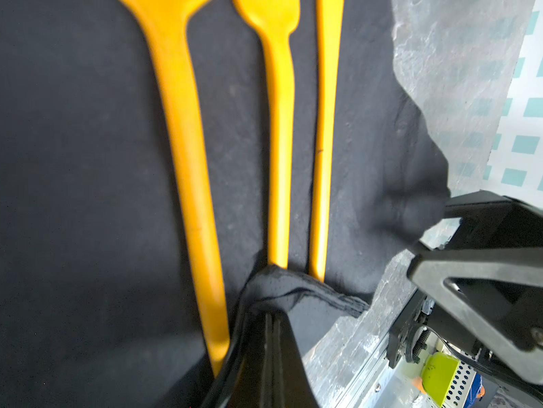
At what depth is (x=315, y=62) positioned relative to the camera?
0.079 m

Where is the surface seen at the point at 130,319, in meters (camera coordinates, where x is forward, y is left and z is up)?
(0.062, 0.038, -0.029)

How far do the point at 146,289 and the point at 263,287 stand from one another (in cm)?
4.1

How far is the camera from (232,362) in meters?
0.085

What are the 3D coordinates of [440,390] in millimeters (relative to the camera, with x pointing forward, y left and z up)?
(524, -380, -391)

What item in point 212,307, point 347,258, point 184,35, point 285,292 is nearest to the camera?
point 184,35

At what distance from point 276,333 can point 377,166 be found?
0.095m

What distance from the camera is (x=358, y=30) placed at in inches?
3.47

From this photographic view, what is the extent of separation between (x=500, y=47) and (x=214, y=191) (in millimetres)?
385

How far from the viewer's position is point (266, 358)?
0.232 ft

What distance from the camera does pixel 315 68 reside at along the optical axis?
0.262ft

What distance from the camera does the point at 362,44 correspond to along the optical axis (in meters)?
0.092

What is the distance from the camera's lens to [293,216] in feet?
0.312

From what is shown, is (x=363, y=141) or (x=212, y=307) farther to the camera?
(x=363, y=141)

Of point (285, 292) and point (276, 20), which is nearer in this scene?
point (276, 20)

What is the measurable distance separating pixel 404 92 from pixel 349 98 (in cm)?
5.3

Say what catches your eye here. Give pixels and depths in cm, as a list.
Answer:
- napkin [47, 177]: 4.4 cm

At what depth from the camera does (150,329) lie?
0.067 m
